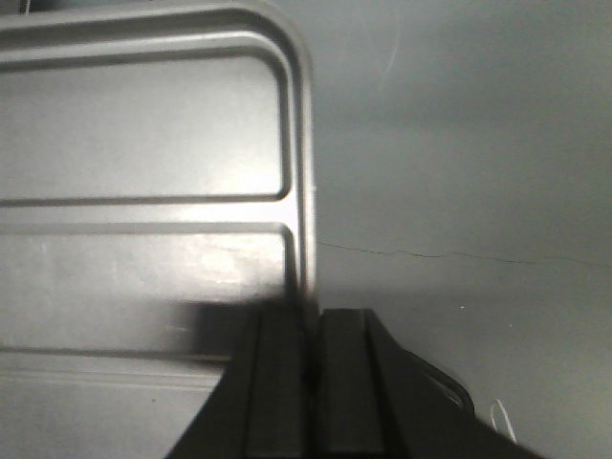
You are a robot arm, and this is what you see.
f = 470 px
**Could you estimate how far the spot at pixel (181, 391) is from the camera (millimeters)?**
125 mm

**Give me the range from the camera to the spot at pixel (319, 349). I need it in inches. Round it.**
4 in

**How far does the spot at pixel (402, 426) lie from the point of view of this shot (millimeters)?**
69 mm

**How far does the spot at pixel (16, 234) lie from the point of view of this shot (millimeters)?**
128 mm

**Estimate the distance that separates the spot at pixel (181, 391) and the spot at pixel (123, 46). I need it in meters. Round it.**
0.09 m

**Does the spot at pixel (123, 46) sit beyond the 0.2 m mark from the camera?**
no

